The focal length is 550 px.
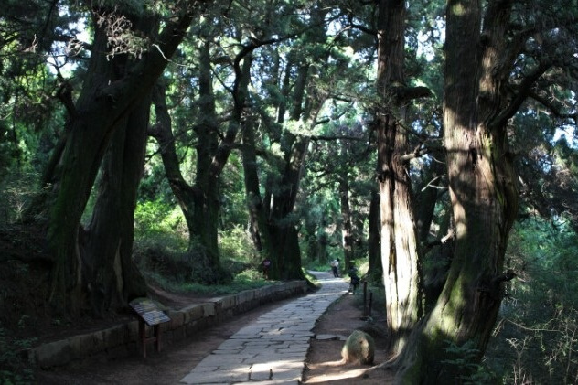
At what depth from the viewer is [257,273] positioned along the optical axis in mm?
20875

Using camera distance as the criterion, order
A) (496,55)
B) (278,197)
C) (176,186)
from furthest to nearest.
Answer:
1. (278,197)
2. (176,186)
3. (496,55)

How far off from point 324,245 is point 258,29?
149ft

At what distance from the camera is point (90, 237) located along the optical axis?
9.09m

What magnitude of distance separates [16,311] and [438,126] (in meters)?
11.3

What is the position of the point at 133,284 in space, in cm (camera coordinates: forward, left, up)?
(975, 276, -165)

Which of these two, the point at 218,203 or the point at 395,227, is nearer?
the point at 395,227

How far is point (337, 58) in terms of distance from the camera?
53.4 feet

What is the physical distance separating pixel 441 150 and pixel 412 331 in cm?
258

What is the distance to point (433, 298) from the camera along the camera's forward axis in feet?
29.6

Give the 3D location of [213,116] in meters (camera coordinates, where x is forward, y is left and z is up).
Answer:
(16.67, 2.30, 2.32)

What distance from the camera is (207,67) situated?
16516mm

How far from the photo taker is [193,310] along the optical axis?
11297mm

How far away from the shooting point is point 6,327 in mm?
6461

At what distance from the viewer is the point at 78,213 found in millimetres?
8172

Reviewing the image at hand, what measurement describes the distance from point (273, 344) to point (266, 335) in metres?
1.16

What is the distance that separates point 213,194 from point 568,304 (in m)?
11.3

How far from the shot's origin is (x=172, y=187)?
17.3 m

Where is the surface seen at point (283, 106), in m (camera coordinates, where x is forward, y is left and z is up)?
(23.36, 0.21, 3.67)

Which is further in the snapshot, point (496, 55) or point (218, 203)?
point (218, 203)

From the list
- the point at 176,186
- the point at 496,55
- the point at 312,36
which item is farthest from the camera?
the point at 176,186

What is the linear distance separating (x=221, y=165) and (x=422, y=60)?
7058 millimetres

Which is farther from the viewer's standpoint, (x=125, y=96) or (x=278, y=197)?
(x=278, y=197)
